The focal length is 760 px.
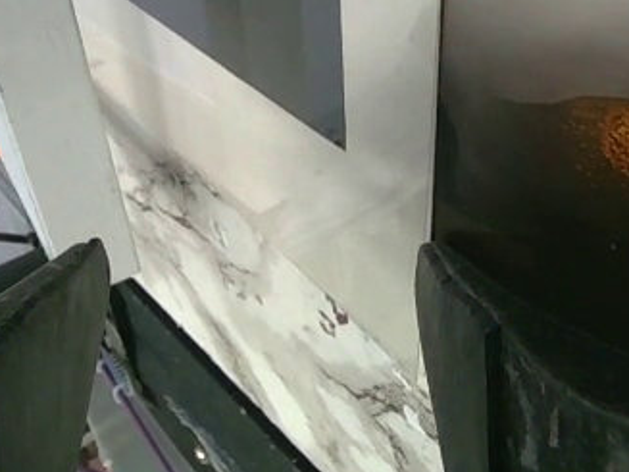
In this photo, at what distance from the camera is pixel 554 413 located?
0.073 metres

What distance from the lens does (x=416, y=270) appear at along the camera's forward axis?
153mm

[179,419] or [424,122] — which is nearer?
[424,122]

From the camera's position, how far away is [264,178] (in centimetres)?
20.5

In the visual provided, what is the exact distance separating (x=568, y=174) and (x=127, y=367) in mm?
447

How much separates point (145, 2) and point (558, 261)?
149mm

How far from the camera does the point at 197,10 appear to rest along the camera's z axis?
0.190m

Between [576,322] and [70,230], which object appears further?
[70,230]

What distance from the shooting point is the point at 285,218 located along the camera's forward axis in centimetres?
20.7

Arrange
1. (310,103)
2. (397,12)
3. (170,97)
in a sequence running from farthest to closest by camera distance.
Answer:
(170,97) > (310,103) > (397,12)

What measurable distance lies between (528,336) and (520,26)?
4.3cm

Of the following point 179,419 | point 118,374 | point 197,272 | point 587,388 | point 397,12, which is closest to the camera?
point 587,388

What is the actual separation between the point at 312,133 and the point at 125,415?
0.492 metres

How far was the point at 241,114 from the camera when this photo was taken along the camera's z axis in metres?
0.200

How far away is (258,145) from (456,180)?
7.6 centimetres

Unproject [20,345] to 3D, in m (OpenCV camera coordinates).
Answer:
(-0.040, 0.015, 0.102)

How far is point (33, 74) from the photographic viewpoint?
20.1 centimetres

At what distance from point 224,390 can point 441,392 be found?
0.243 m

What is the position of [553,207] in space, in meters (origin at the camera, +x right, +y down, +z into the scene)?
(0.037, -0.005, 0.119)

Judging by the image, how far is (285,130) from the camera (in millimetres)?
181

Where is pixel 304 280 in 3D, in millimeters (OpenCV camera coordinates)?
(-3, 12, 217)

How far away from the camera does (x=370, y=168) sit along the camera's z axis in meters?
0.157

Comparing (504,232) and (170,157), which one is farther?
(170,157)
